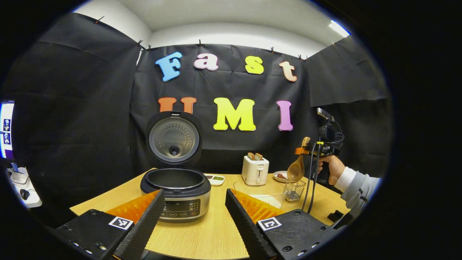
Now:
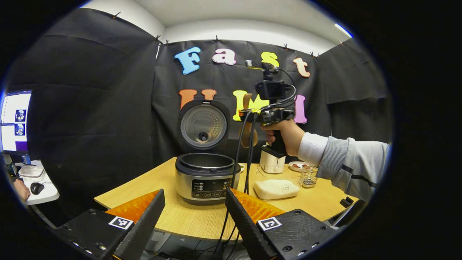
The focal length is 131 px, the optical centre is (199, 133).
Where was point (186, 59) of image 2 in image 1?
[166, 65]
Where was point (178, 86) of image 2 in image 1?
[158, 93]
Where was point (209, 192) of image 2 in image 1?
[174, 212]
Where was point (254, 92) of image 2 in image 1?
[236, 99]
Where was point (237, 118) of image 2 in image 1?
[218, 127]
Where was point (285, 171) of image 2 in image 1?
[269, 183]
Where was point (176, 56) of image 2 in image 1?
[157, 62]
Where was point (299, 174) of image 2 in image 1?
[283, 185]
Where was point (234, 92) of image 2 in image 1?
[215, 100]
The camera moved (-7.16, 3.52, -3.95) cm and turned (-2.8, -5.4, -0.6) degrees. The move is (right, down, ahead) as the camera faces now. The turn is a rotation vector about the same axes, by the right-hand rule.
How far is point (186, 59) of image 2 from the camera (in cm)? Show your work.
Match in image 1: (166, 65)
Lens distortion: too large to triangulate
Estimated depth ≈ 110.4 cm
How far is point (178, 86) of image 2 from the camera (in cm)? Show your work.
Match in image 1: (158, 93)
Lens distortion: too large to triangulate
Estimated depth ≈ 111.3 cm
